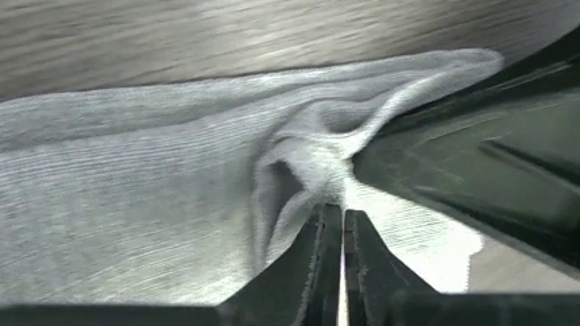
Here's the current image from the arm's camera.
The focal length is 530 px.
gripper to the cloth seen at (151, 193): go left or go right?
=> left
